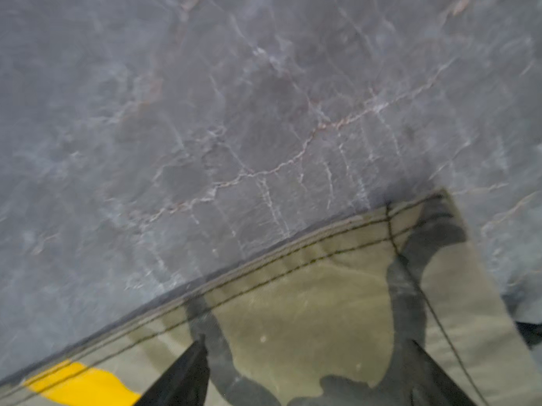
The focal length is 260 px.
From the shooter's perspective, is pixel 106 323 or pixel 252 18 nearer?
pixel 252 18

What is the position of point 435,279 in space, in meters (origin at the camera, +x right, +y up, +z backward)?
(0.064, -0.028, -0.095)

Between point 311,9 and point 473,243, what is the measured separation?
0.313ft

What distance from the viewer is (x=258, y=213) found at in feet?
0.342

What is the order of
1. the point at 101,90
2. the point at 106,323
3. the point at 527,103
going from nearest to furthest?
the point at 527,103, the point at 101,90, the point at 106,323

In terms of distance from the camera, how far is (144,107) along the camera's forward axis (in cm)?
10.3

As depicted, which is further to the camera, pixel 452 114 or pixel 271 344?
pixel 271 344

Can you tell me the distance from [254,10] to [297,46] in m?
0.017

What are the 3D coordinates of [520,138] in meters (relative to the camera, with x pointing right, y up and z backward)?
(0.083, 0.020, -0.078)

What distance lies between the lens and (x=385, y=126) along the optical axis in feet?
0.283

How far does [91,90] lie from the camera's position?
10.6 centimetres

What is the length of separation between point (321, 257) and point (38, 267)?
0.130m

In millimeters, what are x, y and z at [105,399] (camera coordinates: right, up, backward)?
(-87, -98, -150)

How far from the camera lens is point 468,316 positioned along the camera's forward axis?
0.094m

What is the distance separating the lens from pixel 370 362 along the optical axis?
11.1cm

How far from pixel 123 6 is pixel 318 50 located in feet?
0.221

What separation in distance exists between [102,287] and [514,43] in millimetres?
181

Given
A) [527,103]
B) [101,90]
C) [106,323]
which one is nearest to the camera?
[527,103]

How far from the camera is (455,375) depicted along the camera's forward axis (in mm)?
100

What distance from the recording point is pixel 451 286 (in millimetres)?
94

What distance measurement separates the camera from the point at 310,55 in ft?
0.283

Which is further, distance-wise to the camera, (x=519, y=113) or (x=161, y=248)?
(x=161, y=248)

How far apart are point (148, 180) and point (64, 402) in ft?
0.445
